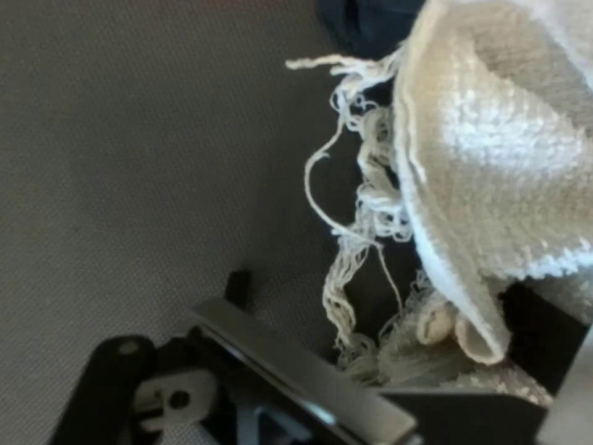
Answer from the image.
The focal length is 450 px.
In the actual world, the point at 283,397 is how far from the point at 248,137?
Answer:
92 mm
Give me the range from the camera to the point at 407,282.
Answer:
160 mm
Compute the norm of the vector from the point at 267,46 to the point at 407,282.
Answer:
93 mm
